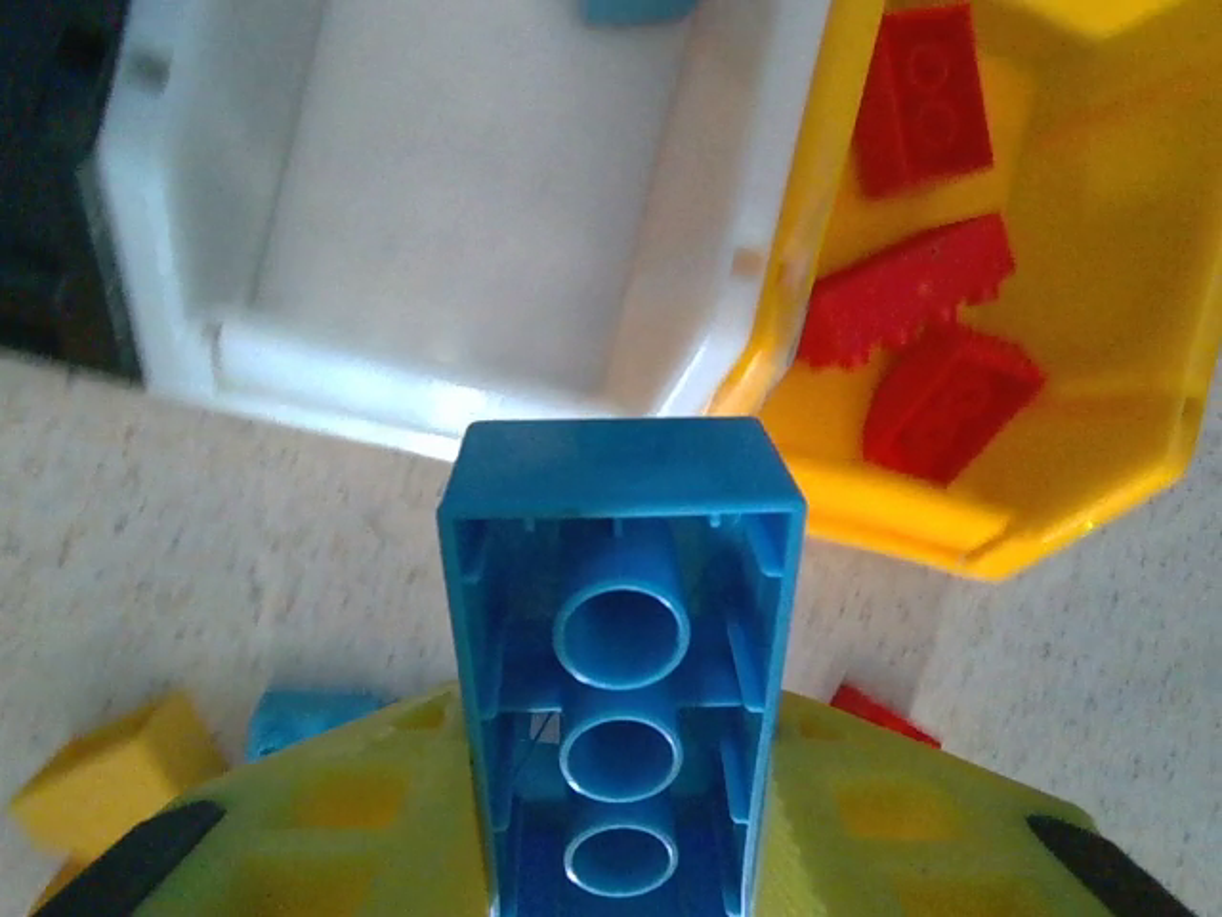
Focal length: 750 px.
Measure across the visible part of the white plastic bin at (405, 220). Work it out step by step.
Real size ≈ 12.3 cm
Edges: (113, 228), (774, 228)
Size in pixels = 774 - 113 = 661 px
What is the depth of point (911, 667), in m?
0.260
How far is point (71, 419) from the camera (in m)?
0.194
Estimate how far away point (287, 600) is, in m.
0.210
